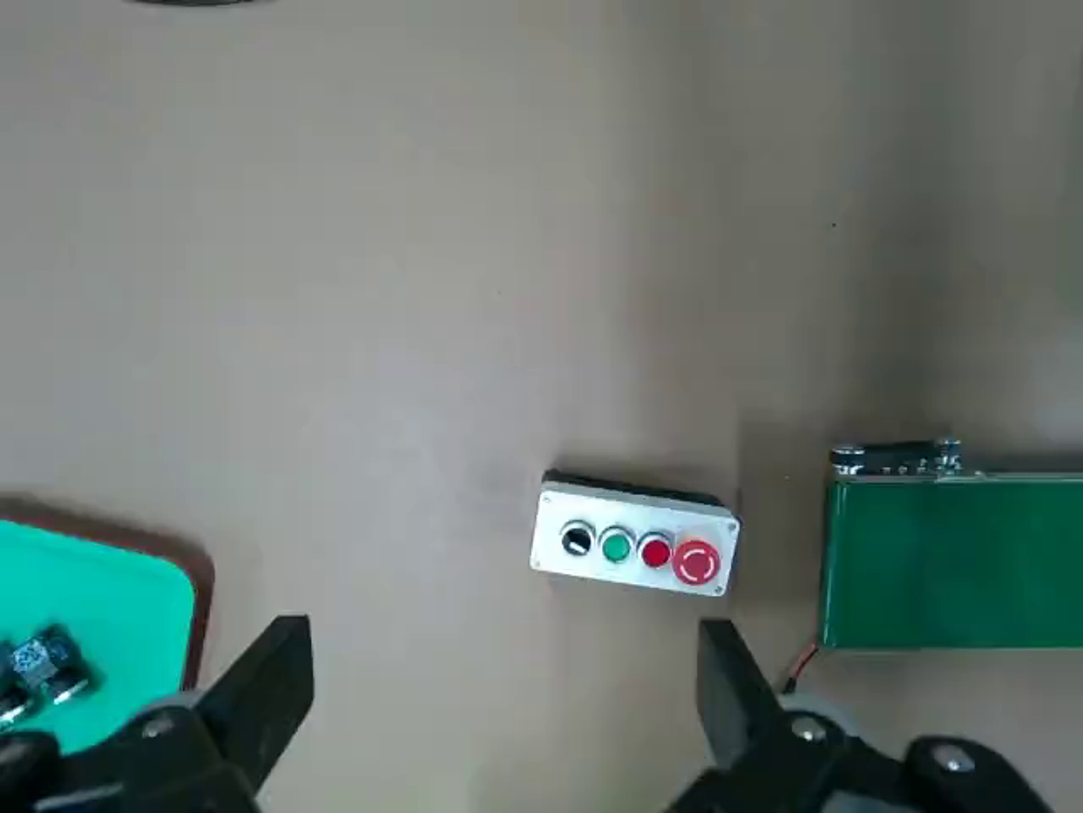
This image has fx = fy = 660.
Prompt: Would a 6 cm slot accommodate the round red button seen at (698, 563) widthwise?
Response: yes

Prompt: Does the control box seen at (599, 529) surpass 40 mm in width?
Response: yes

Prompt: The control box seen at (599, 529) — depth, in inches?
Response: It's 22 in away.

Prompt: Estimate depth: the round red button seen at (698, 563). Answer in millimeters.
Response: I'd say 537 mm.

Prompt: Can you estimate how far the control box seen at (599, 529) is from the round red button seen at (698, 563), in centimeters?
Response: About 8 cm, straight-line.

